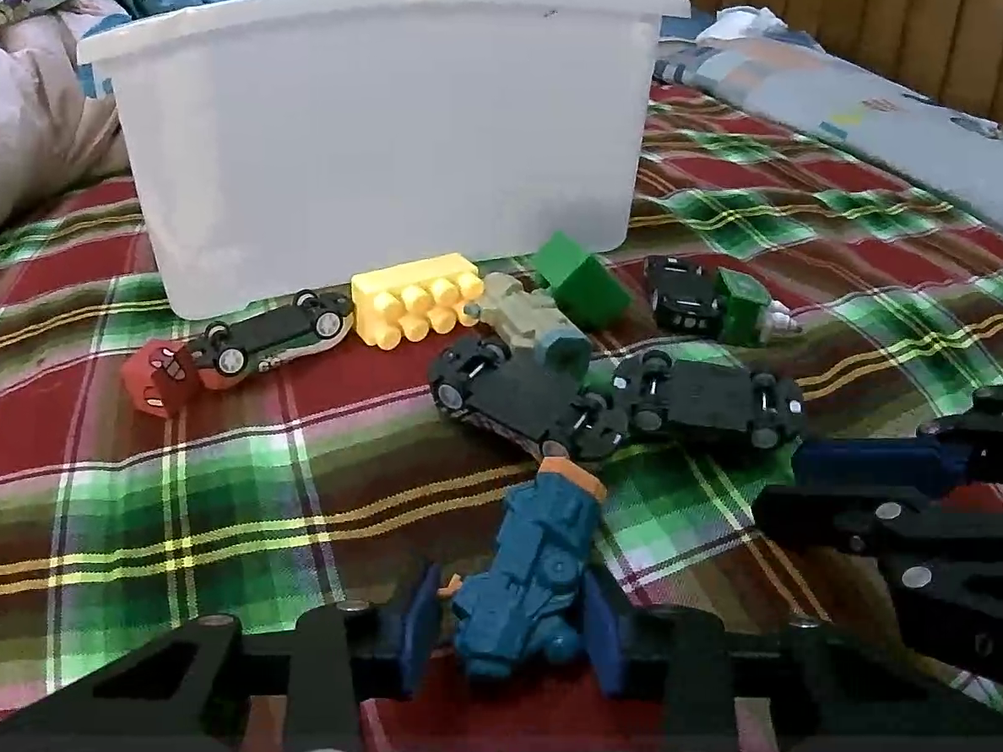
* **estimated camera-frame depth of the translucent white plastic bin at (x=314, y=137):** 0.225 meters
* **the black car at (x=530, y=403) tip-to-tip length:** 0.064 meters
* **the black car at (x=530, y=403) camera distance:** 0.190 meters
